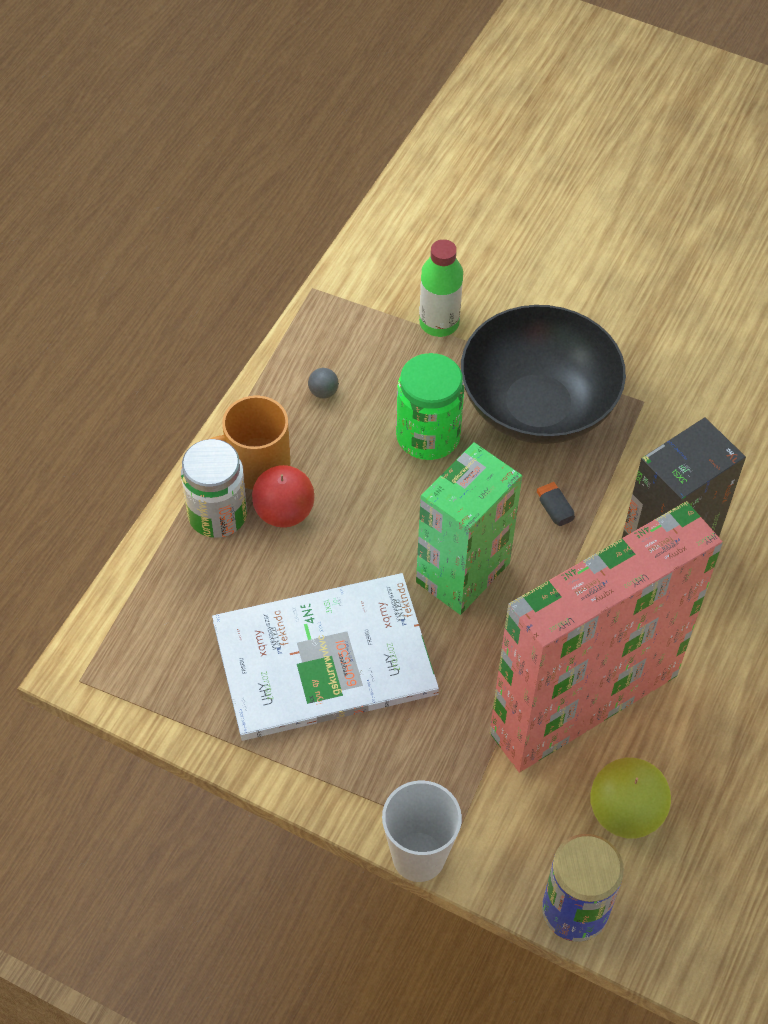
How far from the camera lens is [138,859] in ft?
8.30

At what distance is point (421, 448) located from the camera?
1939mm

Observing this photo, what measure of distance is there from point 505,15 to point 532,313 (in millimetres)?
588

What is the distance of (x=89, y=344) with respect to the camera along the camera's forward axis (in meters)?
3.05

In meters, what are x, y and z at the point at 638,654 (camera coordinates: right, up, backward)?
(0.254, -0.142, -1.687)

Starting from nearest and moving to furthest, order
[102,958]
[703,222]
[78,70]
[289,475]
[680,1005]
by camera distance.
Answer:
1. [680,1005]
2. [289,475]
3. [703,222]
4. [102,958]
5. [78,70]

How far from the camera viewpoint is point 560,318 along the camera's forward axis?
201.3 cm

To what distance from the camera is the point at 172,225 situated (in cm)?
321.0

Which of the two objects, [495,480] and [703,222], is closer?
[495,480]

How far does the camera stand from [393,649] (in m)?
1.81

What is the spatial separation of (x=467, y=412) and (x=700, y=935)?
0.67 meters

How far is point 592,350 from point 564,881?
27.48 inches

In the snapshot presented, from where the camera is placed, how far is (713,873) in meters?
1.70

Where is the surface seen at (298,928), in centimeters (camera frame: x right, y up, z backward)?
(-12.5, -60.9, -247.4)

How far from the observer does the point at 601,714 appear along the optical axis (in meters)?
1.76

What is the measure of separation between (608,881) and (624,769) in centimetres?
14.8

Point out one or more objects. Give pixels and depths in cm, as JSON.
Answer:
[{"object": "jar", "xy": [214, 488], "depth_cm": 181.8}, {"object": "plug", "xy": [556, 504], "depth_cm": 191.3}]

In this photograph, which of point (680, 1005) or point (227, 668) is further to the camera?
point (227, 668)
